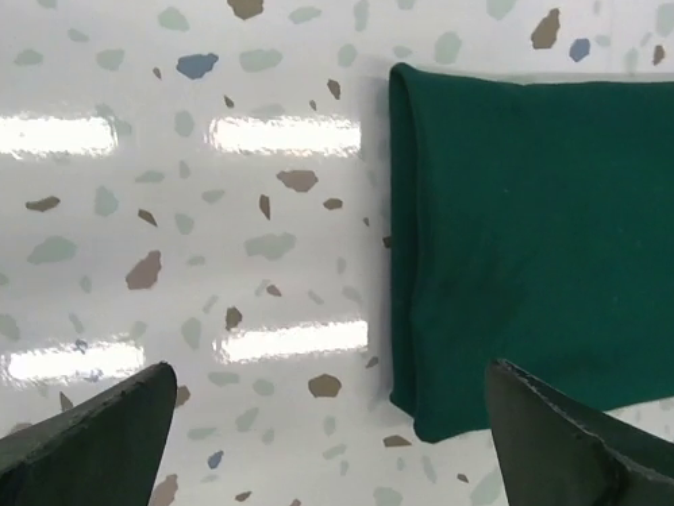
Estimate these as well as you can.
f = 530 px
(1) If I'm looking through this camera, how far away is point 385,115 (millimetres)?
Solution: Looks like 285 millimetres.
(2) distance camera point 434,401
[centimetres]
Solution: Close to 30.1 centimetres.
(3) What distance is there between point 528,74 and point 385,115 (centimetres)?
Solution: Approximately 9.2 centimetres.
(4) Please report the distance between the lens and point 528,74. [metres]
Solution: About 0.305 metres.
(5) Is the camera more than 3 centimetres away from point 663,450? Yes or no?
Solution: yes
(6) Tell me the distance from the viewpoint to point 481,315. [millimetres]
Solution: I'd say 311 millimetres.
